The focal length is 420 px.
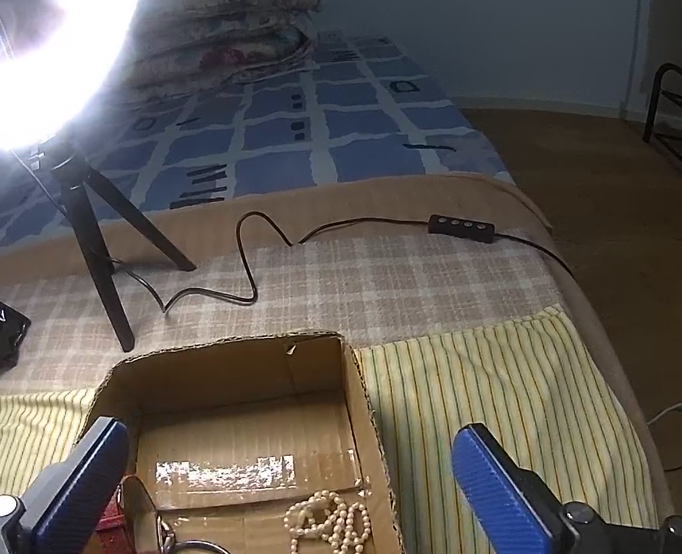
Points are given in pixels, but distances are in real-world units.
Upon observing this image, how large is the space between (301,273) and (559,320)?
0.781 feet

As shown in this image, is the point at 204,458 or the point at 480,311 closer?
the point at 204,458

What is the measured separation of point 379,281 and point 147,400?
222 mm

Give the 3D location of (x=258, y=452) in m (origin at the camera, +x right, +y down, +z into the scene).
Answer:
(-0.053, 0.116, 0.254)

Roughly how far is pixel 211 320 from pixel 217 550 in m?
0.205

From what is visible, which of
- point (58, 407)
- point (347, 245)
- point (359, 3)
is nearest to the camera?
point (58, 407)

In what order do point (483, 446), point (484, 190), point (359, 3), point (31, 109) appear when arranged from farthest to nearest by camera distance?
1. point (359, 3)
2. point (484, 190)
3. point (31, 109)
4. point (483, 446)

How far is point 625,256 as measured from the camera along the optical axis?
2.945 ft

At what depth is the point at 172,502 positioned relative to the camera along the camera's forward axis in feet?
0.737

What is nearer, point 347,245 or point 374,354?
point 374,354

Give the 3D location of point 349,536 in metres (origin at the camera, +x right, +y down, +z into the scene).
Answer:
(0.009, 0.150, 0.207)

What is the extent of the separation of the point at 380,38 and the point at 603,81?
3.488 ft

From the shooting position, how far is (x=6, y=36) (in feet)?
0.612

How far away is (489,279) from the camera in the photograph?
36.5 centimetres

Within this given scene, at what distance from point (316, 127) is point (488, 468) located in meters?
0.679

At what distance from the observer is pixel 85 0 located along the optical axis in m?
0.185

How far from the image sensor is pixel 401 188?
0.490 m

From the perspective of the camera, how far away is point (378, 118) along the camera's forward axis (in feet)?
2.309

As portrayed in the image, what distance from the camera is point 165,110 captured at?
34.29 inches

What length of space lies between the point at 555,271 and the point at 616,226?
0.853 metres

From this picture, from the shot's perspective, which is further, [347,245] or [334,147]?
[334,147]

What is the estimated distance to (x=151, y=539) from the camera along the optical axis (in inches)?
7.71

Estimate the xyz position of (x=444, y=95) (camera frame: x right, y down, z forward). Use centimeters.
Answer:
(22.2, -37.7, 78.8)
